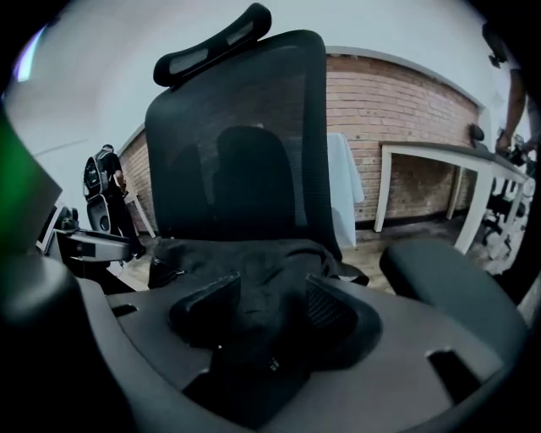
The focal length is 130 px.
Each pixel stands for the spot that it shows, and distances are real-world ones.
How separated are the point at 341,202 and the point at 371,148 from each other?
0.80m

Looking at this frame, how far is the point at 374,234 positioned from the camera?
904 millimetres

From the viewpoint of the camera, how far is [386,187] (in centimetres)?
78.4

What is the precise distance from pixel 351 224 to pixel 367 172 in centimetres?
76.1

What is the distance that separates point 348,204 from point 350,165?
0.11 metres

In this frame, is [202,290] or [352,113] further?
[352,113]

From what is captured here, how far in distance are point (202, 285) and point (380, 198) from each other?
1217 mm

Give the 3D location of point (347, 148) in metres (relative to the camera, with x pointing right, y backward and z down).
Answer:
(0.207, -0.292, -0.179)

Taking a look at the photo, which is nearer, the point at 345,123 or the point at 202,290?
the point at 202,290

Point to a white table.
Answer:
(439, 161)

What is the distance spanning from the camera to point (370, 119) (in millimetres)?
629

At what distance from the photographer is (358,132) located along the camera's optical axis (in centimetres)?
69.3

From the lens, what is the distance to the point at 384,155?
2.284ft

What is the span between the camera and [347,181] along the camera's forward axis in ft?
1.00

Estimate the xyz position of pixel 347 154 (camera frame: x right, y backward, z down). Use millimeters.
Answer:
(202, -292, -160)

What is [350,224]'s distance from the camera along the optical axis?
33.3 cm

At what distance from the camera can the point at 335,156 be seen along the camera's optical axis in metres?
0.29
